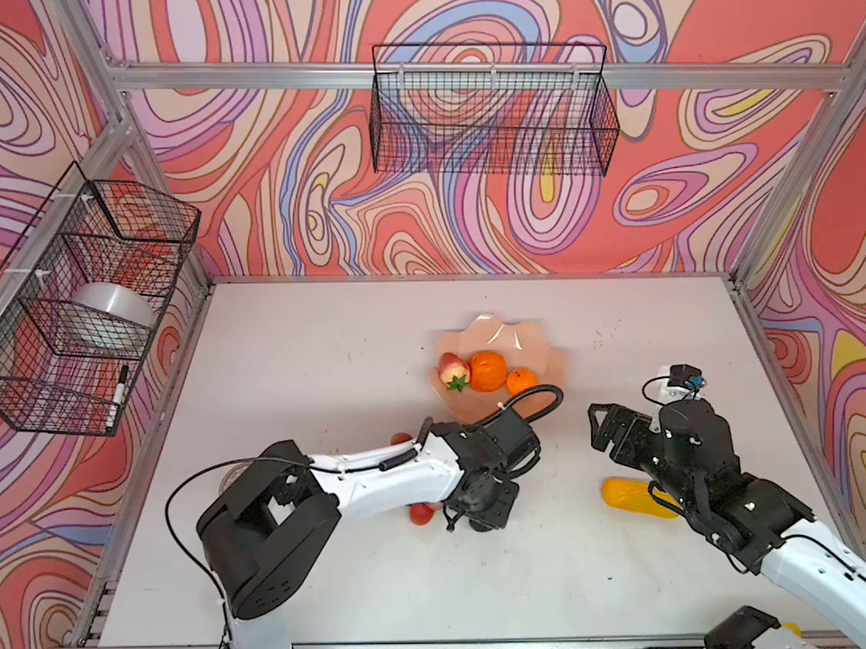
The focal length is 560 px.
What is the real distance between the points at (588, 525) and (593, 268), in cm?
60.3
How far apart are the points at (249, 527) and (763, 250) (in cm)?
116.4
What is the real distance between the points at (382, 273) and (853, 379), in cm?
91.2
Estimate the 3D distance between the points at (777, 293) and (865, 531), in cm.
47.1
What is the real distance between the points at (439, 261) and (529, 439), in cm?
62.4
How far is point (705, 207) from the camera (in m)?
1.16
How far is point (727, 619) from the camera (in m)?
0.70
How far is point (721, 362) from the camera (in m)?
1.09
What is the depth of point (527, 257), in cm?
124.8
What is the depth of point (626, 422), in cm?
71.3
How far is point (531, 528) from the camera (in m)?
0.89
